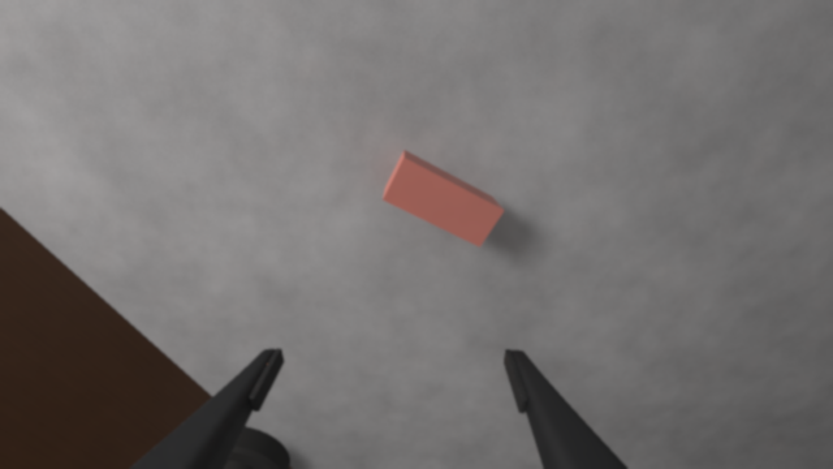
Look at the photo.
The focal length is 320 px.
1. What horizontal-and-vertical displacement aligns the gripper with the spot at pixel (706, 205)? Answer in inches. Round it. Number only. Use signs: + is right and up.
(8, 1)
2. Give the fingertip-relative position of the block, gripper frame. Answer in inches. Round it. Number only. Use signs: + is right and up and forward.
(1, 1, 3)
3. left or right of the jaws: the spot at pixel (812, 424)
right
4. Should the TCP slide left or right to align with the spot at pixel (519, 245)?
right
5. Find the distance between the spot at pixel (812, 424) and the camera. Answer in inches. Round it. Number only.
12
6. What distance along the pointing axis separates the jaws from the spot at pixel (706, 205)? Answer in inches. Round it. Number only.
4
